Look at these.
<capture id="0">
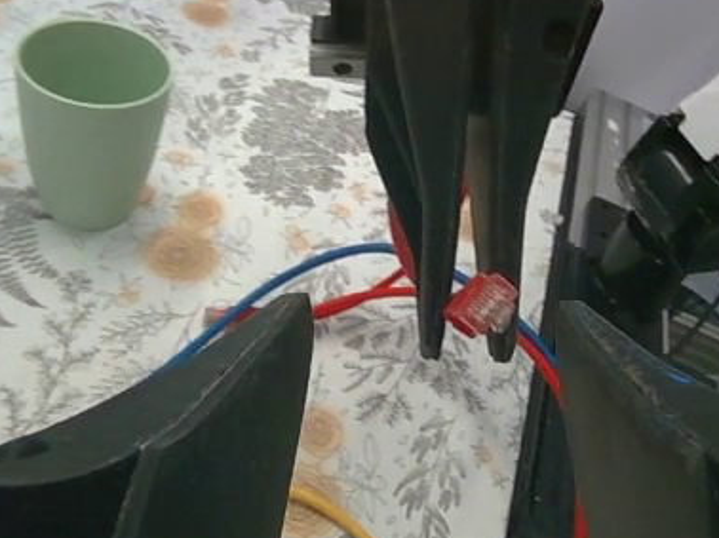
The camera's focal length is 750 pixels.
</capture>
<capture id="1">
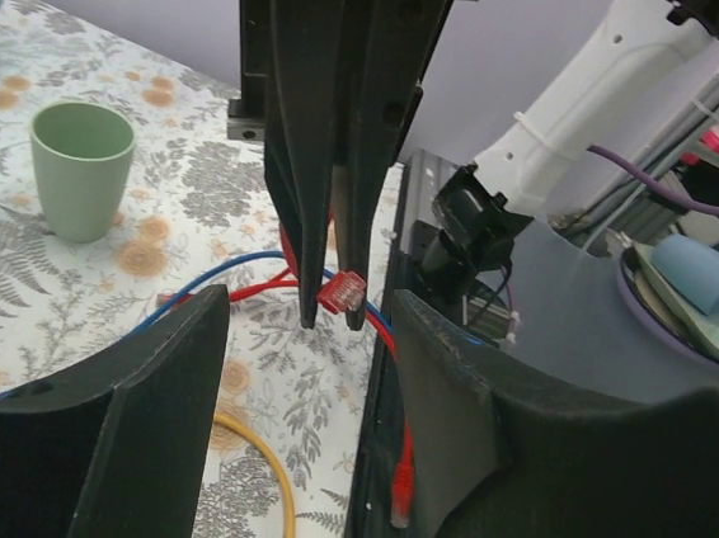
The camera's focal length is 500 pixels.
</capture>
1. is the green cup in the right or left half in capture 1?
left
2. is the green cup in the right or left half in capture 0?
left
